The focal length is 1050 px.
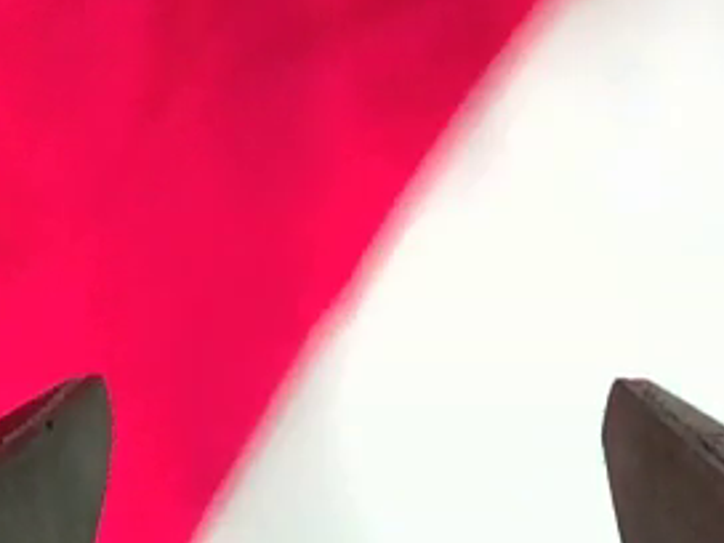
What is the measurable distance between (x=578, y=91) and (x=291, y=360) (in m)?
0.108

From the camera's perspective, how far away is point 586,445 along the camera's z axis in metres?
0.310

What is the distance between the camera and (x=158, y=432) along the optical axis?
1.015 feet

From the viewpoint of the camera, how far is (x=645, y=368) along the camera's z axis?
0.302 m

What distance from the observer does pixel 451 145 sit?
28.8 centimetres

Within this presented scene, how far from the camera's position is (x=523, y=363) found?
0.304 m

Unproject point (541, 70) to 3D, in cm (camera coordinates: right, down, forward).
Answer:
(4.6, -5.1, 28.1)

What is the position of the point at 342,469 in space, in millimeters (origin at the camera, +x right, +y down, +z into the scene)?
(-7, 60, 316)

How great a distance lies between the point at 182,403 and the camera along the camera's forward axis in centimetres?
30.7

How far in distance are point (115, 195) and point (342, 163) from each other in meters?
0.061

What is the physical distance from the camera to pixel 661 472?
0.127m

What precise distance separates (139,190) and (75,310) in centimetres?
3.9

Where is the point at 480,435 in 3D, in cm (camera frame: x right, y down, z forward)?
(3.3, 4.9, 31.0)

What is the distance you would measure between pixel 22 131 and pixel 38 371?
2.68 inches

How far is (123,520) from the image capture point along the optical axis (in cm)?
31.9

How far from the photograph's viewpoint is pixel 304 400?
0.311m

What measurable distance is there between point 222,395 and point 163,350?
0.070 ft
